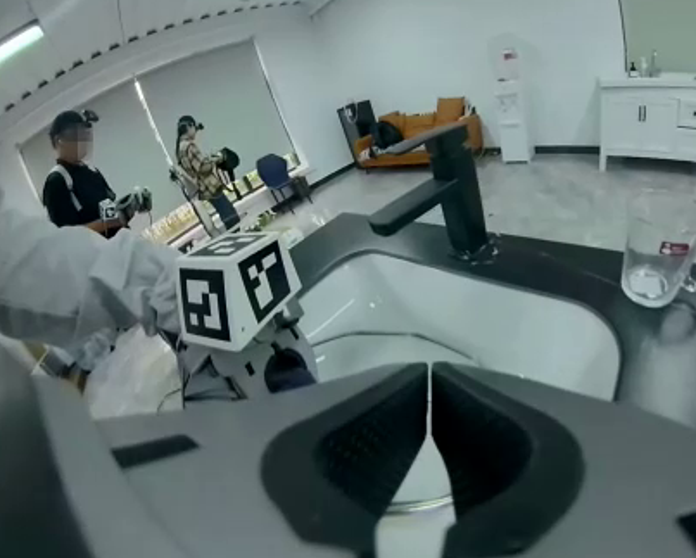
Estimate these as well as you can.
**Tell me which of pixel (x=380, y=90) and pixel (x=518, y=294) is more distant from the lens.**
Pixel (x=380, y=90)

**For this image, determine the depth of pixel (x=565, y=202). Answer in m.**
1.35 m

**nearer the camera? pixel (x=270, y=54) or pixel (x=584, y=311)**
Pixel (x=584, y=311)

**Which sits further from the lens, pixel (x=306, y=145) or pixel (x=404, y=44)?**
Pixel (x=306, y=145)

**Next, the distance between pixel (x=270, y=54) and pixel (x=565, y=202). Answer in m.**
4.25 m

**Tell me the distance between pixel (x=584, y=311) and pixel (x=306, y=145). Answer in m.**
4.29 m

